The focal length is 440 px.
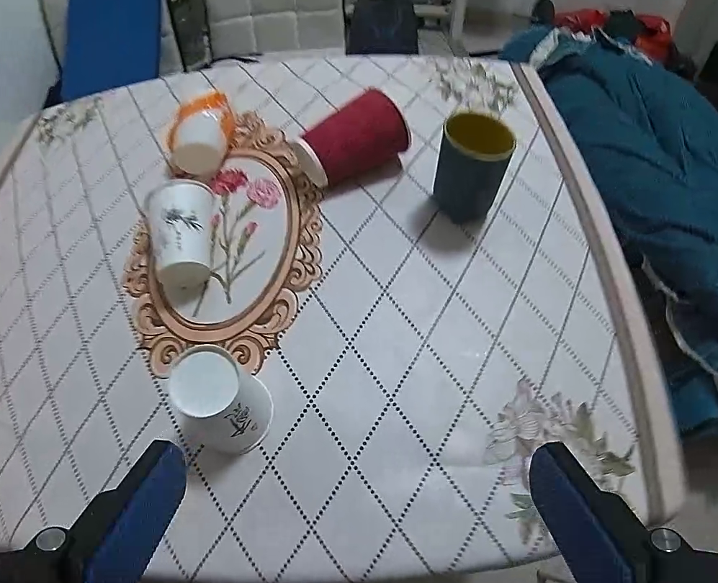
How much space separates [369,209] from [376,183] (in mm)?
42

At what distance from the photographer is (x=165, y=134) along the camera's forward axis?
566 mm

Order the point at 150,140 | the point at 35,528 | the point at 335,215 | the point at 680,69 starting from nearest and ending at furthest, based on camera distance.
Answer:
the point at 35,528 → the point at 335,215 → the point at 150,140 → the point at 680,69

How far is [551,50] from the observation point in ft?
4.66

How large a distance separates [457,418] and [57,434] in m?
0.39

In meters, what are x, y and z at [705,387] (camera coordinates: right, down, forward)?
(0.877, 0.225, 0.852)

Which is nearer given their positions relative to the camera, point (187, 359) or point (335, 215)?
point (187, 359)

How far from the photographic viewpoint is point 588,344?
41.4cm

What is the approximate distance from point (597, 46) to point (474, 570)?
182.3cm

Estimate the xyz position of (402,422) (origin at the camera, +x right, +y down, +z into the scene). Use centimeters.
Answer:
(3.8, 11.4, 37.5)

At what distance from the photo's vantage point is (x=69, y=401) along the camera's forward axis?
0.37m

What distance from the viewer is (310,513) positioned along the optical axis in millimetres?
333

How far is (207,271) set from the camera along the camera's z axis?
422 millimetres

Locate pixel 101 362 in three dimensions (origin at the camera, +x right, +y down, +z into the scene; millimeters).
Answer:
(-263, 69, 396)

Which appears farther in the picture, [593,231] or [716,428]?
[716,428]

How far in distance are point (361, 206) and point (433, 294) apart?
0.13 meters

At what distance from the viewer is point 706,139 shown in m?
1.13

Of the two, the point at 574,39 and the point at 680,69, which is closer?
the point at 574,39

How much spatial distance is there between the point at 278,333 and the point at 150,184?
0.922 feet

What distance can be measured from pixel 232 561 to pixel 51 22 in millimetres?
1514

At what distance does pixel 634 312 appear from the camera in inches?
17.06

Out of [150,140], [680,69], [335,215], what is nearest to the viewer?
[335,215]

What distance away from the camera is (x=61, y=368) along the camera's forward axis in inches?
15.39
